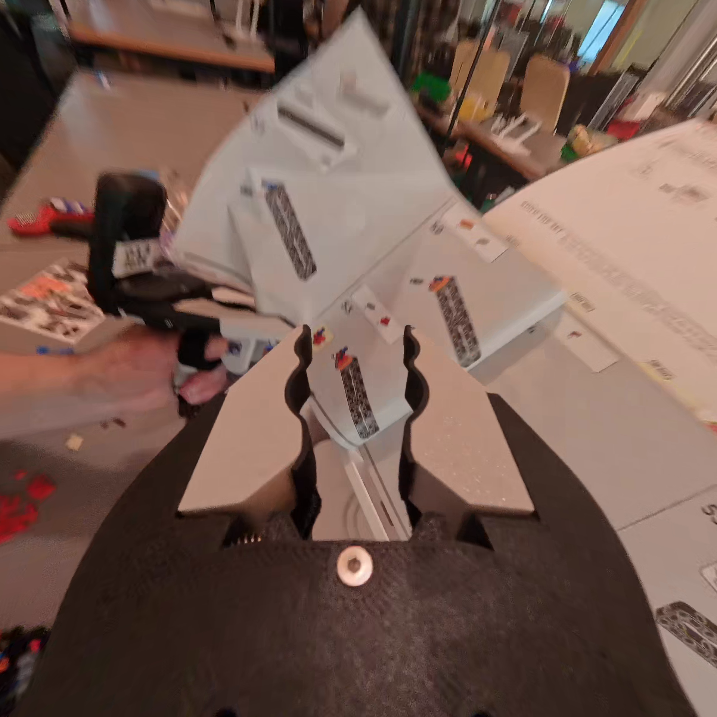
Query: Please report the distance between the lens and the spot at pixel column 716, row 617. (Unit: centimeters)
Result: 14.5cm
Query: What's the range from the camera to the printed sheet at column 50, row 303, in centimeters?
Result: 49.4cm
Query: Give me the depth of the open booklet at column 504, row 310. (Unit: centimeters)
Result: 20.5cm
Query: Is the separation between the lifted page at column 329, row 174 and the camera under 15cm? Answer yes or no.
Result: no
